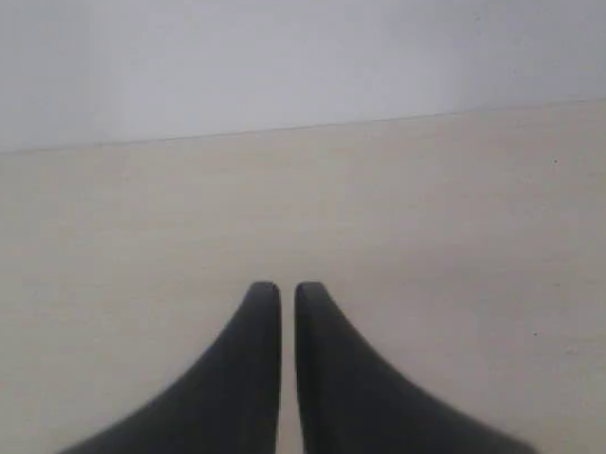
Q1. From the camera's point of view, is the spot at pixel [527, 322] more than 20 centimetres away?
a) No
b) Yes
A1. b)

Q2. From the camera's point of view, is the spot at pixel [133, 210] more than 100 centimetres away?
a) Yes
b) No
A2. b)

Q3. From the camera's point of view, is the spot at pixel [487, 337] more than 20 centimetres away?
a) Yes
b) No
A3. a)

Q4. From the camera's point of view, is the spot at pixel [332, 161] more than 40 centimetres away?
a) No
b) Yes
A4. b)

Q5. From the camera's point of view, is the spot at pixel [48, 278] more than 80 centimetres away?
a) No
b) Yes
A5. a)

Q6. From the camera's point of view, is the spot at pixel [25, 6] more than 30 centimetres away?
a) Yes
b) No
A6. a)

